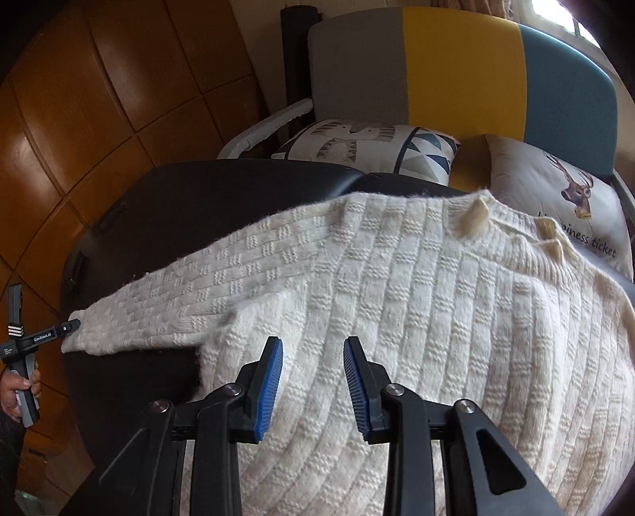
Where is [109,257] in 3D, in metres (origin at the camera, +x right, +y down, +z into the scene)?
(-0.449, -0.041, 0.398)

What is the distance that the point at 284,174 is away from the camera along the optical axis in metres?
0.374

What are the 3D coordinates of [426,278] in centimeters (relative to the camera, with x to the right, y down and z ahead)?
(8.8, 0.2, 17.7)

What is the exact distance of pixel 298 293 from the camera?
0.191 m

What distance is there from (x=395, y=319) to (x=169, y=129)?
3.872ft

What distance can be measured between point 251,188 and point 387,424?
1.253ft

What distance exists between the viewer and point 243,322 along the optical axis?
0.166 meters

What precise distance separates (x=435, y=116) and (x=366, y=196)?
0.626 meters

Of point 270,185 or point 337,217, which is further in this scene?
point 270,185

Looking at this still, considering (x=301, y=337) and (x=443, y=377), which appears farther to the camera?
(x=301, y=337)

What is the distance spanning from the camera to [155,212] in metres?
0.441

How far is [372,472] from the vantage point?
0.343ft

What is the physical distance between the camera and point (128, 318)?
0.233 metres

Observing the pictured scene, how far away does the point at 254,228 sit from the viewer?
0.248 m

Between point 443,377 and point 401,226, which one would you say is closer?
point 443,377

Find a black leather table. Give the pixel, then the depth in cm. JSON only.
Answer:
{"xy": [167, 206], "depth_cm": 43.4}

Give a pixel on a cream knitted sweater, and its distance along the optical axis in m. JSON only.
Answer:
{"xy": [417, 302], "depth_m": 0.167}

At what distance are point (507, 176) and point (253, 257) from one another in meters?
0.582

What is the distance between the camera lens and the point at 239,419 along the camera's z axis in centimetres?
6.5
